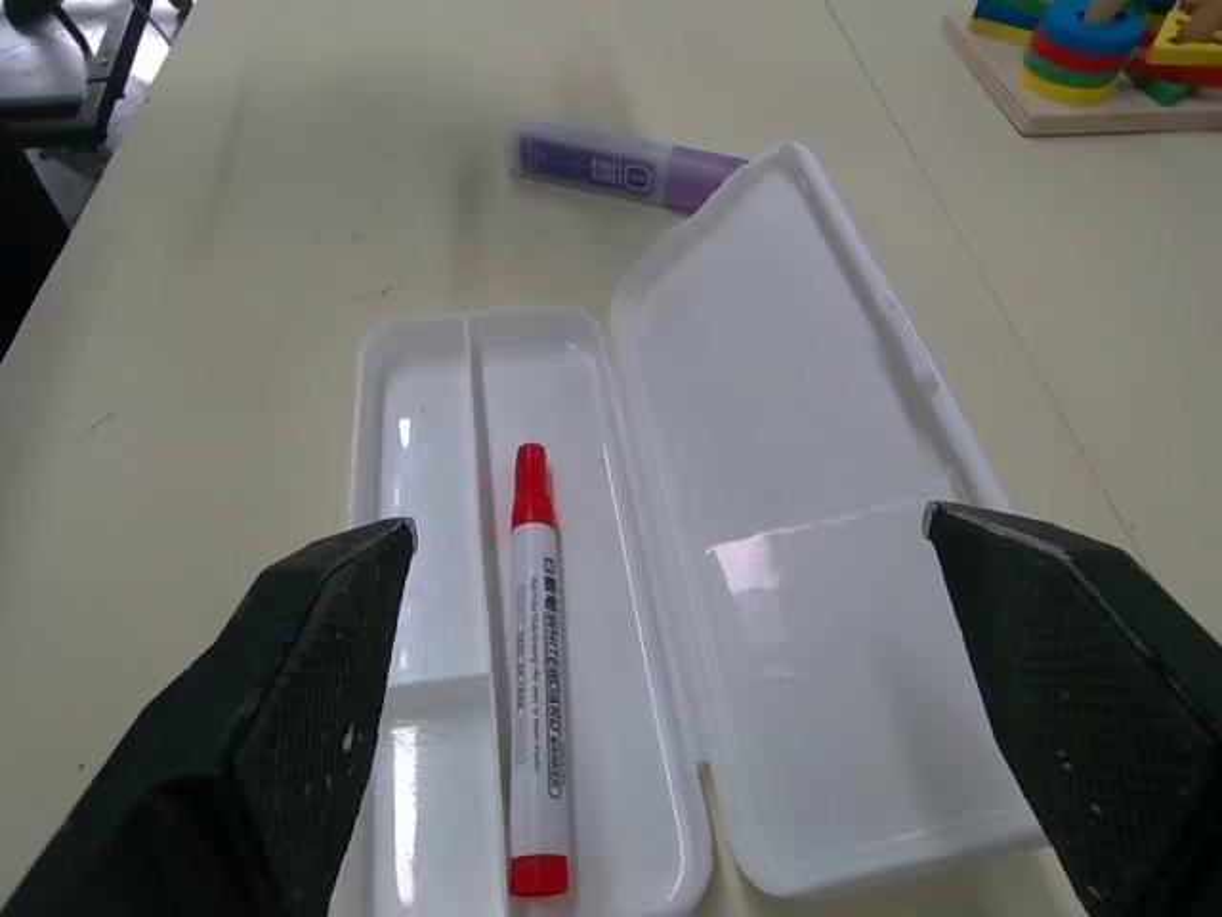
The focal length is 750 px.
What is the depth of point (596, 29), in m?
0.439
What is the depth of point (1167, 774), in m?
0.059
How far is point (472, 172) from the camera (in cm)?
35.3
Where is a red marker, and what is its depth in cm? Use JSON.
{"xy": [541, 768], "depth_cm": 19.3}
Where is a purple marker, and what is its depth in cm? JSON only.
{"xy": [642, 170], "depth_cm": 32.4}
